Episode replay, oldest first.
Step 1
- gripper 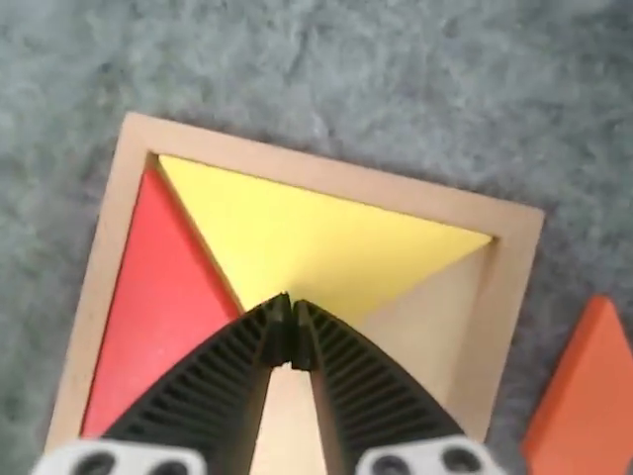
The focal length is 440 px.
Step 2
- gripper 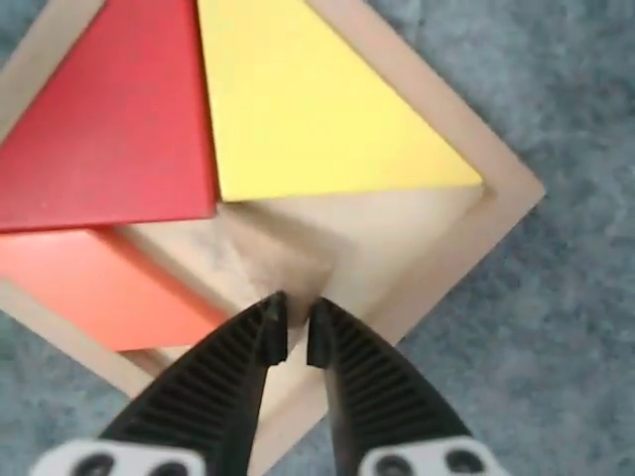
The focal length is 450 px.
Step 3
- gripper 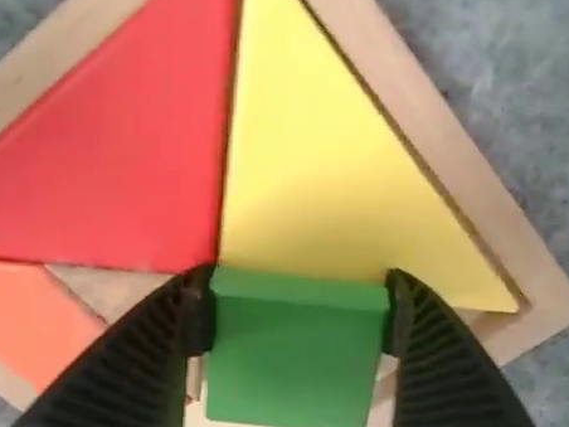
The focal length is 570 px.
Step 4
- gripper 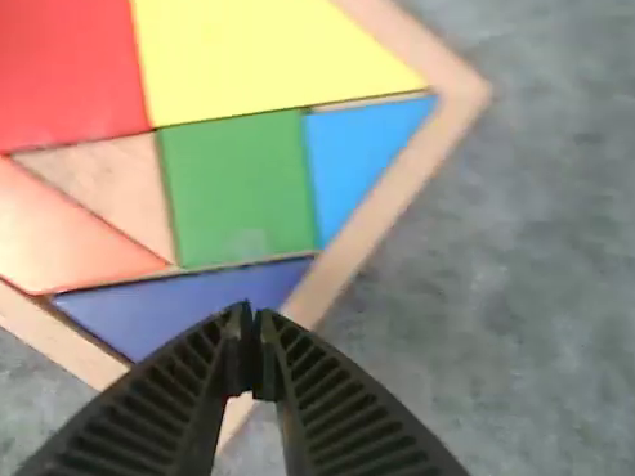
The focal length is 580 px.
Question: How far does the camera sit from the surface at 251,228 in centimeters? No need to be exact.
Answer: 14

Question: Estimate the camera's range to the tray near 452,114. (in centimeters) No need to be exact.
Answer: 15

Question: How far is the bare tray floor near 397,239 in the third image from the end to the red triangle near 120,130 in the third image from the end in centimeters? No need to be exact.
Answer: 8

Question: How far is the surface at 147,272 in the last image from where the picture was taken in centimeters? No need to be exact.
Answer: 14

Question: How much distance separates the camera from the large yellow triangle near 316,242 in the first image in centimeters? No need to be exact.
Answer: 12

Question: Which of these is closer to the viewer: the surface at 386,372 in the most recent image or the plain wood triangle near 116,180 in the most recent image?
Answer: plain wood triangle near 116,180 in the most recent image

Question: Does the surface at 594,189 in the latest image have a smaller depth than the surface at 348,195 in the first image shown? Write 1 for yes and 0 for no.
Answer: 0

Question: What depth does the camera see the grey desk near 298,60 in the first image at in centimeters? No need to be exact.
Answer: 13

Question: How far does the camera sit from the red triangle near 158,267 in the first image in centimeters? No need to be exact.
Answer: 13

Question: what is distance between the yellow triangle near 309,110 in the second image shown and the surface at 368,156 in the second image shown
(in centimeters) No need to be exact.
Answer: 2

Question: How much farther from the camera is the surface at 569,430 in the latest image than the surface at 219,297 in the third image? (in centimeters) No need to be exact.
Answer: 6

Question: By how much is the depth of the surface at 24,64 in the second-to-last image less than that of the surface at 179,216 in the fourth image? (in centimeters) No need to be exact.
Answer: 4

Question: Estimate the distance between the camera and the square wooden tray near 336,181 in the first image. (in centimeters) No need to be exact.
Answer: 12

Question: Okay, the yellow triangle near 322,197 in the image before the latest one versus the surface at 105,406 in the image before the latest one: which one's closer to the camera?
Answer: surface at 105,406 in the image before the latest one

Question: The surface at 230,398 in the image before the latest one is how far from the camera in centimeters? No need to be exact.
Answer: 12

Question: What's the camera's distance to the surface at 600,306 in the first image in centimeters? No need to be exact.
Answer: 12

